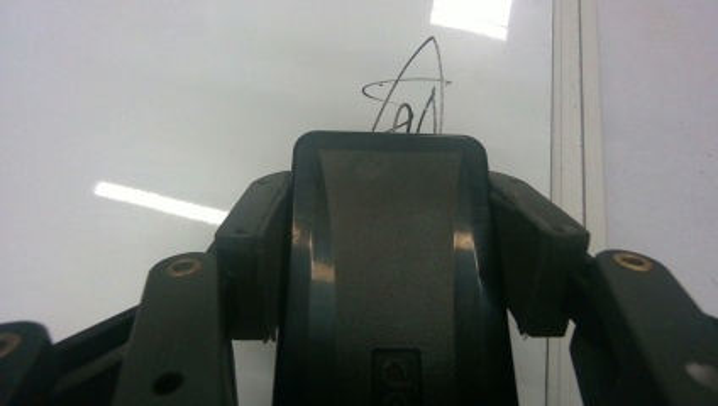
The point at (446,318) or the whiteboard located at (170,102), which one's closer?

The point at (446,318).

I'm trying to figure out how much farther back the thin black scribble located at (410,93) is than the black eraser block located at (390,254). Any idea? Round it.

~6 cm.

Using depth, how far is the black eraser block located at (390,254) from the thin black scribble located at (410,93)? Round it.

~8 cm.

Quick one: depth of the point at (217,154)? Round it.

~13 cm.

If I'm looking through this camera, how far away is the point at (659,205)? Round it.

~13 cm.

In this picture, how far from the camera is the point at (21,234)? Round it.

~12 cm.

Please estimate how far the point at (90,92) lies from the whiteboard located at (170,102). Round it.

~3 cm.

